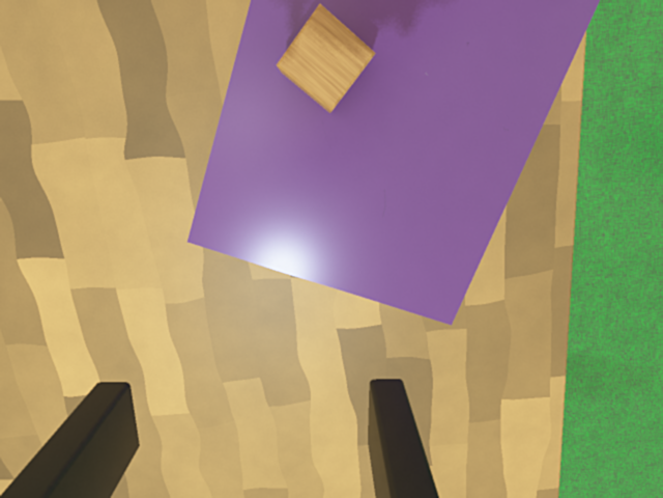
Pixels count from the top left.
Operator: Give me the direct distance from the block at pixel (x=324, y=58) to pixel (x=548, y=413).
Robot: 13.4 inches
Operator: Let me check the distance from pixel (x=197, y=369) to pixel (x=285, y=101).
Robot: 8.7 inches
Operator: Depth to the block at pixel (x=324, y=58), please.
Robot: 9.8 inches
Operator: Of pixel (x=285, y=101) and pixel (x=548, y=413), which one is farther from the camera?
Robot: pixel (x=548, y=413)
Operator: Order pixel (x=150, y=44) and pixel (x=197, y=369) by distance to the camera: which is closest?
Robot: pixel (x=150, y=44)
